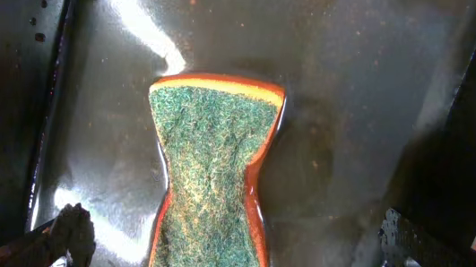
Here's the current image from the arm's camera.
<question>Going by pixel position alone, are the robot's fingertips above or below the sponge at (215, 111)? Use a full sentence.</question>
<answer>The robot's fingertips appear below the sponge at (215, 111) in the photo.</answer>
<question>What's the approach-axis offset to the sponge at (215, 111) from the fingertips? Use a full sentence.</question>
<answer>The sponge at (215, 111) lies ahead of the gripper tips, along the gripper axis, by 30 millimetres.</answer>
